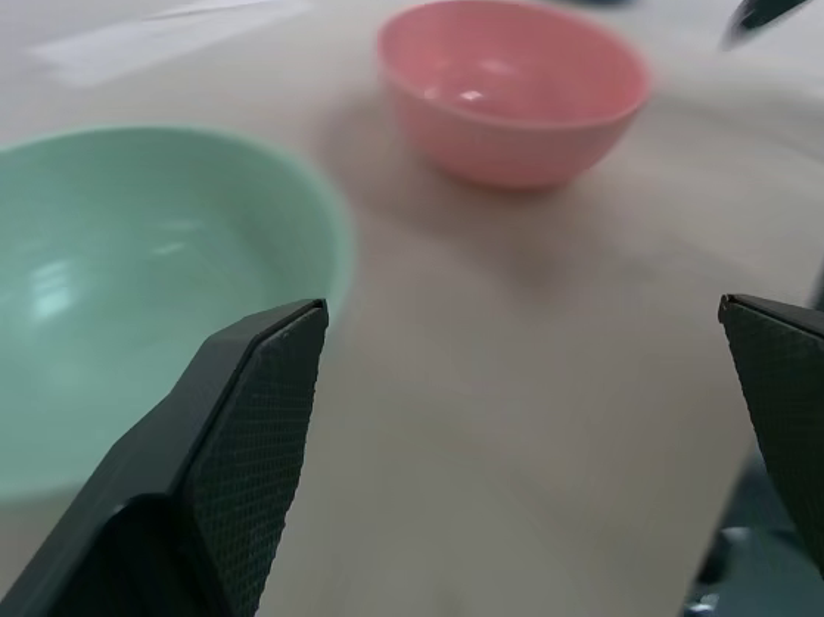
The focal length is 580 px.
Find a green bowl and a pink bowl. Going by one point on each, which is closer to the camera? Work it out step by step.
Green bowl: pixel (211, 205), depth ≈ 21.6 cm
Pink bowl: pixel (516, 93), depth ≈ 33.4 cm
Depths: 21.6 < 33.4
Answer: green bowl
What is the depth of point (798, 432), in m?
0.08
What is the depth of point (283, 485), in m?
0.08
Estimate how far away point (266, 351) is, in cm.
7.5
